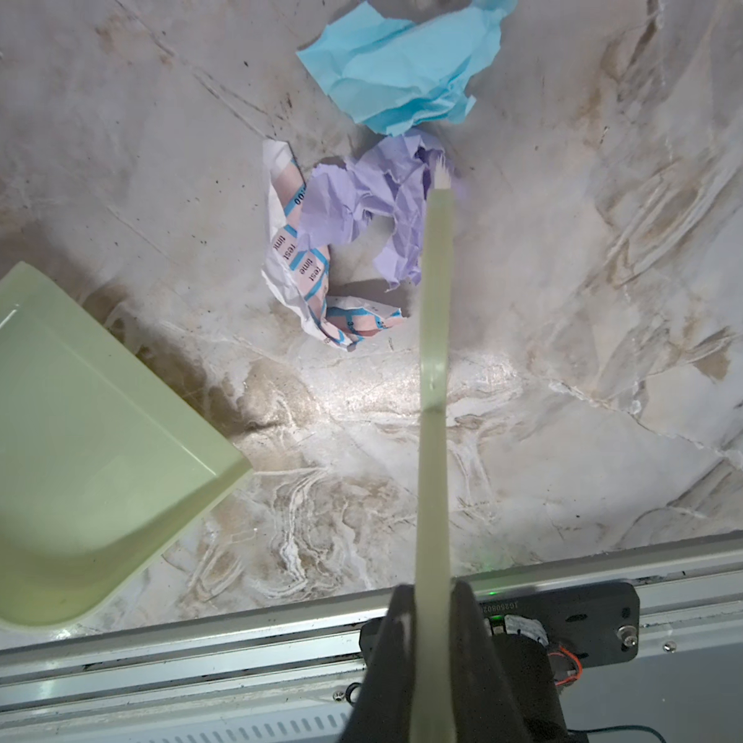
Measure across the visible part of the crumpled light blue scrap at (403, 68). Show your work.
True size ≈ 7.4 cm
Edge pixels: (307, 71), (487, 66)
Size in pixels = √((487 - 307)² + (71 - 66)²) = 180 px
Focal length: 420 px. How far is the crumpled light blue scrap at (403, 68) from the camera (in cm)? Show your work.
Distance = focal length · true size / size in pixels = 420 · 7.4 / 180 = 17.3 cm
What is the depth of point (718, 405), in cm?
24.1
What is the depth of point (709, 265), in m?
0.210
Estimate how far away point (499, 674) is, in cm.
6.7
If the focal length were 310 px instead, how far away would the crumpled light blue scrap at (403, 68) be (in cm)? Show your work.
Distance = focal length · true size / size in pixels = 310 · 7.4 / 180 = 12.7 cm
